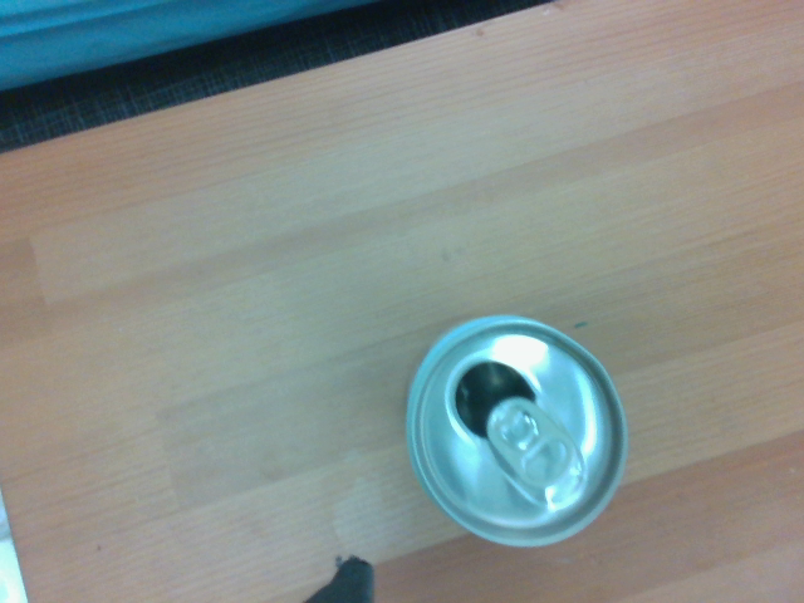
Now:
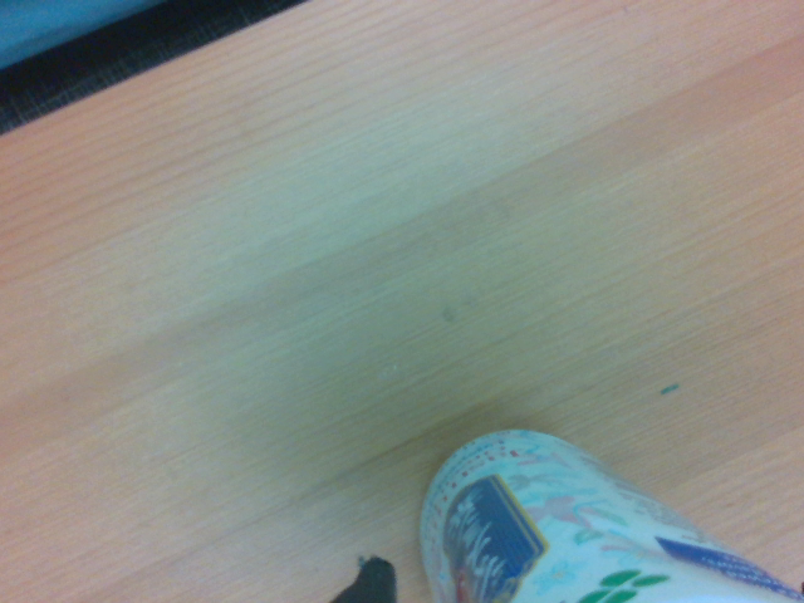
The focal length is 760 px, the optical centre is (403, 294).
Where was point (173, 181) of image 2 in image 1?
[284, 148]
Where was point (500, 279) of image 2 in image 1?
[482, 239]
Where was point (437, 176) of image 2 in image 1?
[451, 168]
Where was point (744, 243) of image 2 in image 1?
[642, 239]
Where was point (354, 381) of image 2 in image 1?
[380, 290]
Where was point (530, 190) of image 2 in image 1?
[509, 186]
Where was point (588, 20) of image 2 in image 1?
[561, 84]
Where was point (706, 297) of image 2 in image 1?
[613, 269]
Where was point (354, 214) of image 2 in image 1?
[395, 185]
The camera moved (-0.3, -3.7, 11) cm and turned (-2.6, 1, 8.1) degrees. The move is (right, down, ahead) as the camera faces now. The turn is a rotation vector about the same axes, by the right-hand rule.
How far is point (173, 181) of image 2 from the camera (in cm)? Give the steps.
Match in image 1: (284, 148)
Lens distortion: small
Without the rotation = (284, 148) rotated by (2.6, -1, -8.1) degrees = (247, 131)
Disparity in x = 247 - 173 = 74 px
Pixels from centre = 247 - 403 = -156 px
Depth = (focal length * move right - pixels from centre * move ahead) / disparity = (760 * (-0.3) - (-156) * 11) / 74 = (-228 - (-1716)) / 74 = 1488 / 74 = 20.1 cm
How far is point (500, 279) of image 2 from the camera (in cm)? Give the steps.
Match in image 1: (482, 239)
Lens distortion: small
Without the rotation = (482, 239) rotated by (2.6, -1, -8.1) degrees = (458, 195)
Disparity in y = 195 - 279 = -84 px
Pixels from centre = 195 - 294 = -99 px
Depth = (focal length * move down - pixels from centre * move ahead) / disparity = (760 * (-3.7) - (-99) * 11) / (-84) = (-2812 - (-1089)) / (-84) = -1723 / (-84) = 20.5 cm
